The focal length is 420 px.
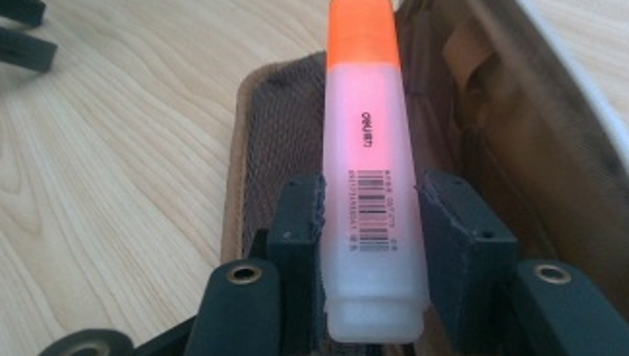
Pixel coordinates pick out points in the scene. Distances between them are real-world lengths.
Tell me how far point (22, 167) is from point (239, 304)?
0.880 ft

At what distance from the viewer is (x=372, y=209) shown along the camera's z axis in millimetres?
91

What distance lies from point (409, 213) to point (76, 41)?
372mm

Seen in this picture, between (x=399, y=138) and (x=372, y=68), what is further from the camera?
(x=372, y=68)

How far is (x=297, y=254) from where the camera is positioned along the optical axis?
0.074m

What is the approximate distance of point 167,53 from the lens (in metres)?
0.338

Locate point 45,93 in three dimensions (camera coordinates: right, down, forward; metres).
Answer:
(-0.197, -0.062, 0.318)

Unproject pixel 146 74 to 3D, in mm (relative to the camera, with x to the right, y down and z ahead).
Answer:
(-125, -77, 321)

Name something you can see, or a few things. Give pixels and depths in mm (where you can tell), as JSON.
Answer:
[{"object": "pouch", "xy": [544, 144]}, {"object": "marker", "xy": [366, 157], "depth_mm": 99}]

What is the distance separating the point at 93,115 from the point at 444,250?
0.935ft

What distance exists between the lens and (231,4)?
38.1cm

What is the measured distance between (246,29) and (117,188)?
0.174 metres

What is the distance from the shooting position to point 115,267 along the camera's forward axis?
0.703 feet

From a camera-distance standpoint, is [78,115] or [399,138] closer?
[399,138]

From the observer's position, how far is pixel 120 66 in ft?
1.090

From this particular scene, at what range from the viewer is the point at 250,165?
0.196 meters

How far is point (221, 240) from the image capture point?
21.0 centimetres

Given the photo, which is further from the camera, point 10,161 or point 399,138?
point 10,161
